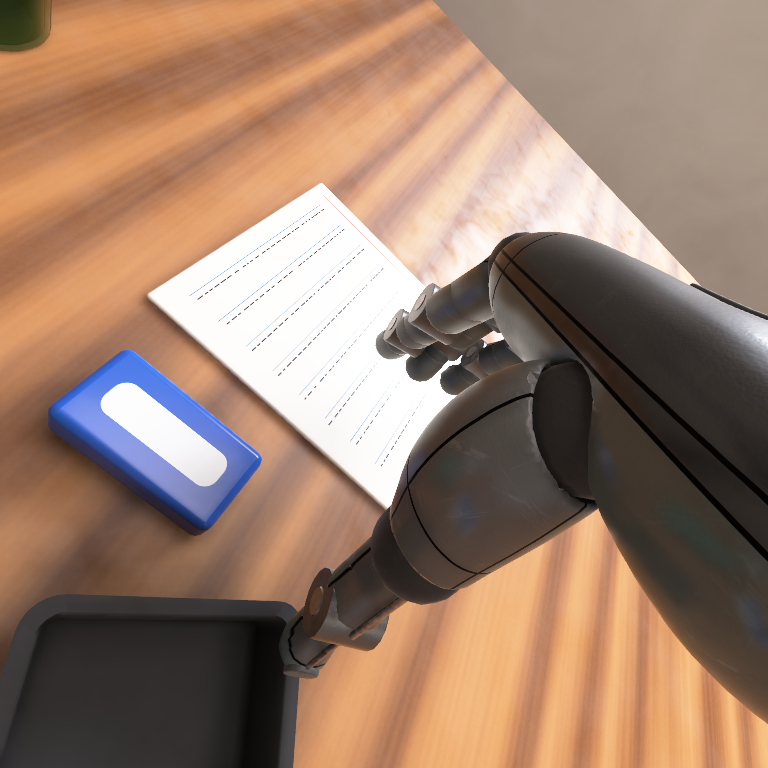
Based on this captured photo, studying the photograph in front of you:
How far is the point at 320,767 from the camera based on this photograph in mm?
216

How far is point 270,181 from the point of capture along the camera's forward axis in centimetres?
35.0

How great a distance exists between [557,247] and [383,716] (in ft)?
0.790

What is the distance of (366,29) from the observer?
0.525 m

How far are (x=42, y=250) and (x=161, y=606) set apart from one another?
18.9 cm

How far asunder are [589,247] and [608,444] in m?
0.056

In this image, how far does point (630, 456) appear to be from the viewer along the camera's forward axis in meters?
0.069

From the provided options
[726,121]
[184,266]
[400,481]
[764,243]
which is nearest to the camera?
[400,481]

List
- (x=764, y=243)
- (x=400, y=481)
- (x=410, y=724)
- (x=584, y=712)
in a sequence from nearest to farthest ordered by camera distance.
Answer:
(x=400, y=481), (x=410, y=724), (x=584, y=712), (x=764, y=243)

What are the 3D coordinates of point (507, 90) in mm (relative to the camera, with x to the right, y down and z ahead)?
(177, -421, 681)

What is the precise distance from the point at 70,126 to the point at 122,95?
0.049 meters

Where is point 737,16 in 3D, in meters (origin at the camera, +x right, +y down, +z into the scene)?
(1.153, -1.199, 1.548)

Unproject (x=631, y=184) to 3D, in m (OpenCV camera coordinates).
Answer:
(1.044, -0.841, 2.002)

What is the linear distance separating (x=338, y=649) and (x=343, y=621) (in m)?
0.126

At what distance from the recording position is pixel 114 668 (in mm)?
188

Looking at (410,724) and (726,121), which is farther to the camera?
(726,121)

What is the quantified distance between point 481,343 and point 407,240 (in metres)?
0.208

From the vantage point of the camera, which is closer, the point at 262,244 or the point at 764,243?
the point at 262,244

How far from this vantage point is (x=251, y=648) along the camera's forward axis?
0.707 ft

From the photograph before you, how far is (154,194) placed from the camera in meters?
0.291

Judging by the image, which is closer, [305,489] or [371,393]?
[305,489]

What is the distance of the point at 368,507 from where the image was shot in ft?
0.931

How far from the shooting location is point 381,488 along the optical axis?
0.289m
